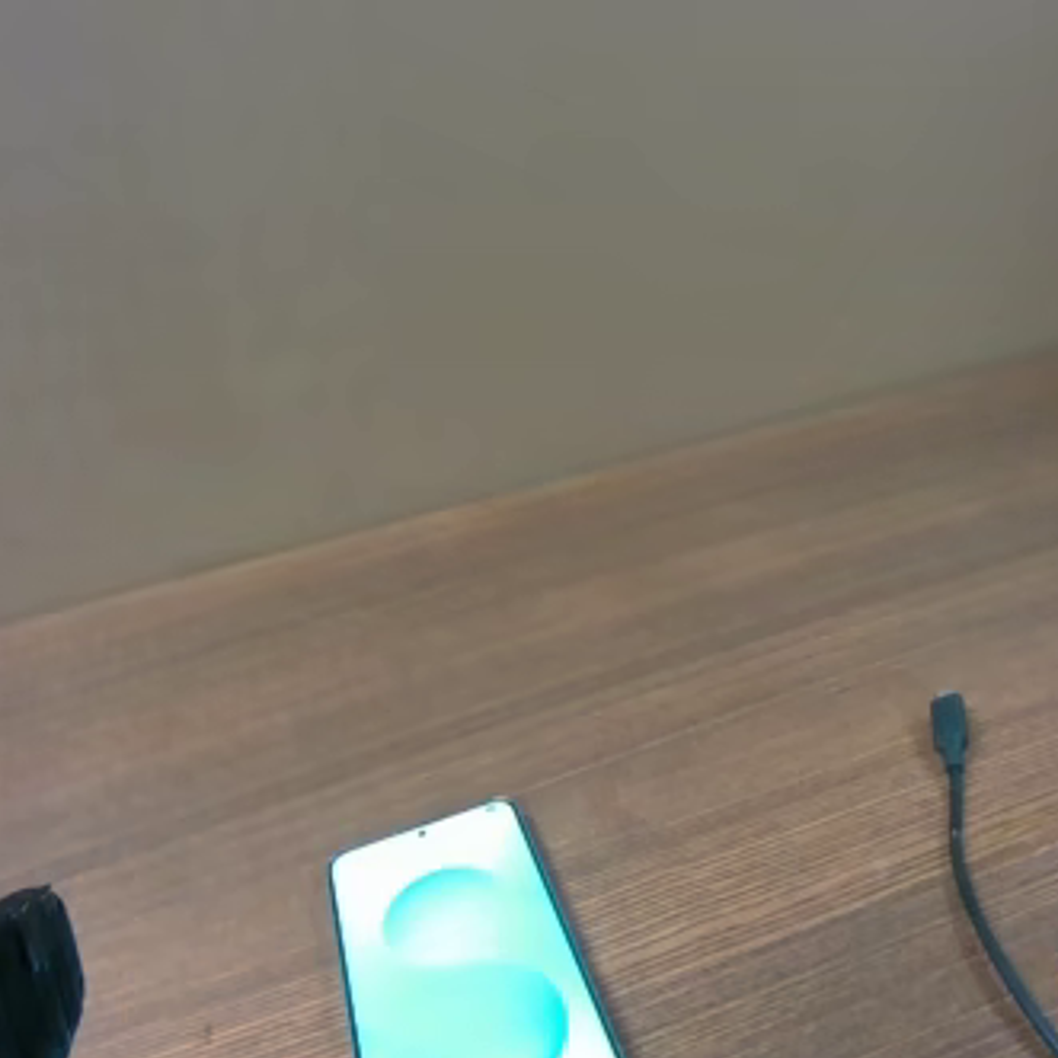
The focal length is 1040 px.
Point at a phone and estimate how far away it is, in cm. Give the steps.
Location: (484, 1040)
Edges: (356, 1048), (583, 969)
Size in the image = √((583 - 356)² + (1048 - 969)²) = 240 px
Actual size ≈ 6.8 cm
Depth = focal length × actual size / size in the image = 1040 × 6.8 / 240 = 29.5 cm
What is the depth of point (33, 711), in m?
0.490
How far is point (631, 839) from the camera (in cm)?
36.1
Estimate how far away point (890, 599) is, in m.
0.474
